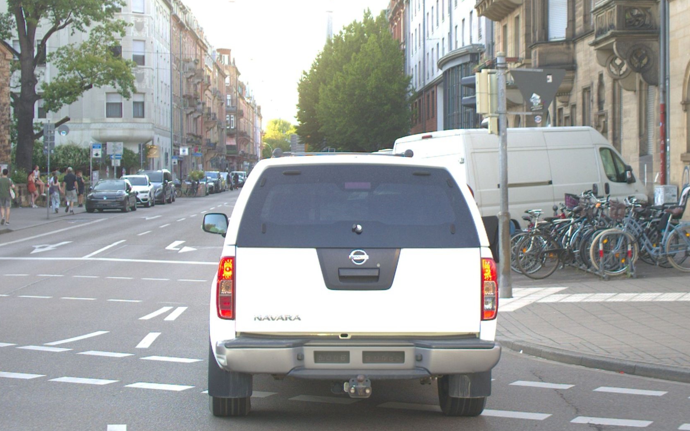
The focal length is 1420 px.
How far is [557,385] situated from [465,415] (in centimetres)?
206

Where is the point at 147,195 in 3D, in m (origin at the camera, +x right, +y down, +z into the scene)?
(-8.99, -0.93, 64.32)

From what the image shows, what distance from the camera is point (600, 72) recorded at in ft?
139

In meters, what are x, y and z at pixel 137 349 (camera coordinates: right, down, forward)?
(-1.99, 1.28, 13.63)

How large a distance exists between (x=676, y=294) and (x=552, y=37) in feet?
91.4

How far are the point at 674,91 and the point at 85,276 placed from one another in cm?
1627

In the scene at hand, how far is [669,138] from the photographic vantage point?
112 feet

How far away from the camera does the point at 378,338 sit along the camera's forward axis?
27.2 ft

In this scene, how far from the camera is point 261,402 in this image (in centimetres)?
895

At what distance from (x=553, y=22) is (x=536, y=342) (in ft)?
106

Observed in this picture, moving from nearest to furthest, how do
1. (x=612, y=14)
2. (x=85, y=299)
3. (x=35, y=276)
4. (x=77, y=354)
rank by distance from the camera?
1. (x=77, y=354)
2. (x=85, y=299)
3. (x=35, y=276)
4. (x=612, y=14)

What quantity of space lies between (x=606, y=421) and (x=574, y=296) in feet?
29.2

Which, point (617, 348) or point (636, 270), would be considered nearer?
point (617, 348)

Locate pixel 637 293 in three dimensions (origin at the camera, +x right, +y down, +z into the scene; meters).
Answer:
(3.78, 1.00, 18.38)

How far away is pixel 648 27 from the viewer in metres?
33.9

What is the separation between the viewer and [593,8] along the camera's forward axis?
43115 millimetres

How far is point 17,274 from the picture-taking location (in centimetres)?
2393

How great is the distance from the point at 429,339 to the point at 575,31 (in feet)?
123

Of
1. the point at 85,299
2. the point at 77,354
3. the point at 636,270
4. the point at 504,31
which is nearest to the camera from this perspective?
the point at 77,354

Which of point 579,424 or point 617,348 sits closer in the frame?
point 579,424

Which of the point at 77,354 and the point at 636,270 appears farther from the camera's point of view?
the point at 636,270

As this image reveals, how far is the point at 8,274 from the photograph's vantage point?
78.5ft

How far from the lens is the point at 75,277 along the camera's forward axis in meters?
22.8
